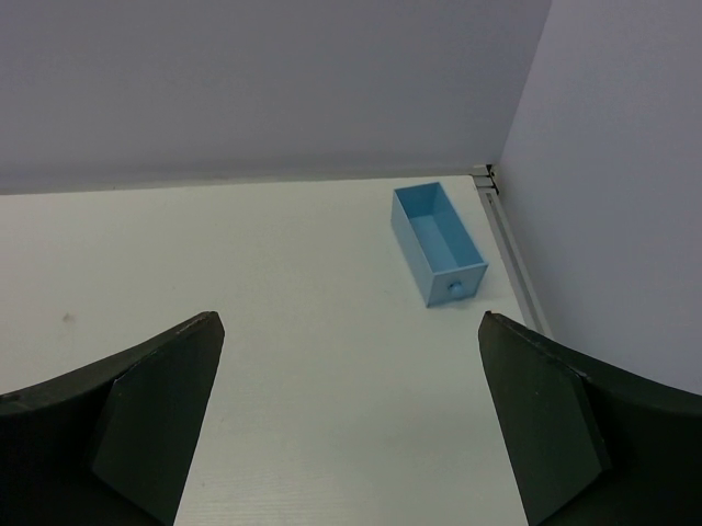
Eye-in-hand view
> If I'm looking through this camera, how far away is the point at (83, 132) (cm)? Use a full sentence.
The photo places the point at (83, 132) at a depth of 68.3 centimetres.
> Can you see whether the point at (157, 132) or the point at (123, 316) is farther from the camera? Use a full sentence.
When the point at (157, 132) and the point at (123, 316) are compared by camera distance, the farther is the point at (157, 132).
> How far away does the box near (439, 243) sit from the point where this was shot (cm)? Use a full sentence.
From the viewpoint of this photo, the box near (439, 243) is 64.0 centimetres away.
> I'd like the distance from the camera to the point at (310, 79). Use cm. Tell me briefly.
The point at (310, 79) is at a depth of 64.0 centimetres.
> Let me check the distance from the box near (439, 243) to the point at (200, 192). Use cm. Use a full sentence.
The distance from the box near (439, 243) to the point at (200, 192) is 40.7 centimetres.
